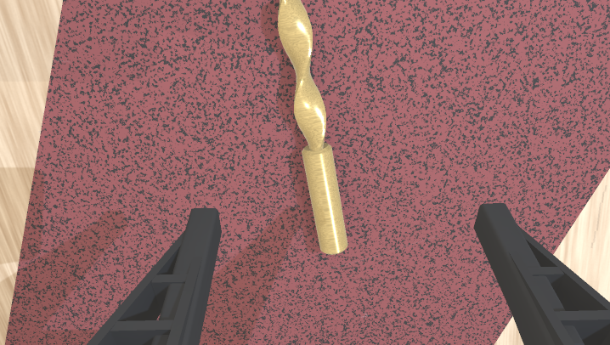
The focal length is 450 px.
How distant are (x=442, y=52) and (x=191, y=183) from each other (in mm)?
105

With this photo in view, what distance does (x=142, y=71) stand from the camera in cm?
16.0

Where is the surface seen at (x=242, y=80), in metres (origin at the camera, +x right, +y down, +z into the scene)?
(-0.022, -0.033, 0.161)

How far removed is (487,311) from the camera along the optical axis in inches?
7.71

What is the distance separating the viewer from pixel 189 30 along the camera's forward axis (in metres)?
0.15

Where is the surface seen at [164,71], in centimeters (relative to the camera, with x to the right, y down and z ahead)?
(-5.0, -3.6, 16.0)

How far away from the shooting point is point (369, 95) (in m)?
0.16

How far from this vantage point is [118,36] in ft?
0.51

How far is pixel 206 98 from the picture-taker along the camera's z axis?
0.16 meters

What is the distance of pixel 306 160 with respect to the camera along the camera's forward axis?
161 mm

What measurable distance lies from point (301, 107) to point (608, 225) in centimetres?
13.5

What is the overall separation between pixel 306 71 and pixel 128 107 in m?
0.07

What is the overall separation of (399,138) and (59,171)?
5.17 inches

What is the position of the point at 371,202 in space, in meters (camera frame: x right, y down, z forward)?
(0.027, 0.012, 0.177)

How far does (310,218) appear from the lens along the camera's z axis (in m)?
0.18

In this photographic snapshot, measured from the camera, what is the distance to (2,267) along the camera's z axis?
192mm
